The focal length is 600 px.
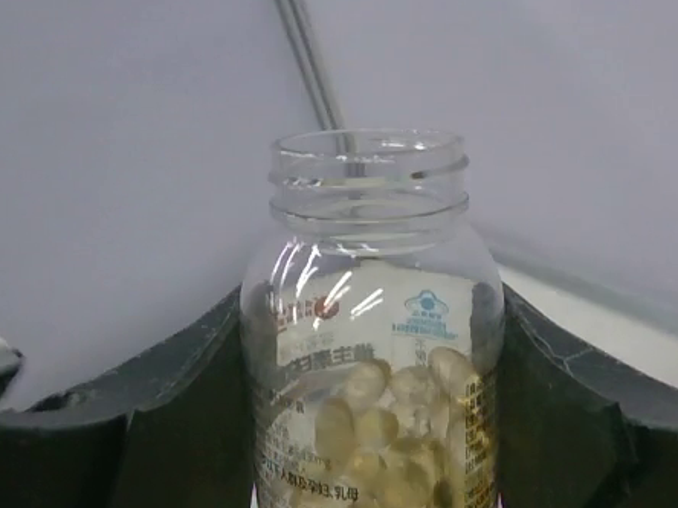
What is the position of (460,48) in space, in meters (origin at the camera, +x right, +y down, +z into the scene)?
(0.149, -0.252, 0.708)

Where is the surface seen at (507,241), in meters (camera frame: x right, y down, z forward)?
(0.244, -0.018, 0.847)

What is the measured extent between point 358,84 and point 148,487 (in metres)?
0.914

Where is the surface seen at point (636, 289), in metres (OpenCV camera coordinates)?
(0.357, 0.043, 0.692)

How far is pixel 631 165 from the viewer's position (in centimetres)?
60.1

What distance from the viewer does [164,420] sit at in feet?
0.246

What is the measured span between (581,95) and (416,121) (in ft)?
0.976

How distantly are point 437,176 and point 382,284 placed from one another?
0.020 metres

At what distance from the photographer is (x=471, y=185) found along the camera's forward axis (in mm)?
844

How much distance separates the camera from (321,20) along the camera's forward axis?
916 mm

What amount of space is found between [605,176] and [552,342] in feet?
1.990

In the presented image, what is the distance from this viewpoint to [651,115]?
0.549 m

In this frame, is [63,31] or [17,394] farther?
[17,394]

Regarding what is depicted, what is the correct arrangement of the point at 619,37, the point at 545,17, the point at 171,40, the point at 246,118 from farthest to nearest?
1. the point at 246,118
2. the point at 171,40
3. the point at 545,17
4. the point at 619,37

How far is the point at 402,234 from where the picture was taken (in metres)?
0.098

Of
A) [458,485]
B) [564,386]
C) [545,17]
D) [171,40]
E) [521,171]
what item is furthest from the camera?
[171,40]

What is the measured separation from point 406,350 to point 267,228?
3.093 ft

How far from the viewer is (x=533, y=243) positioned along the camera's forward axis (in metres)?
0.802

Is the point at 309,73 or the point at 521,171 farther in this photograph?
the point at 309,73

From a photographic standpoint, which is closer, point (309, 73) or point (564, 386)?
point (564, 386)

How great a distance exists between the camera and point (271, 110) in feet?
3.173

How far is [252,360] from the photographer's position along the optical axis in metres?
0.110
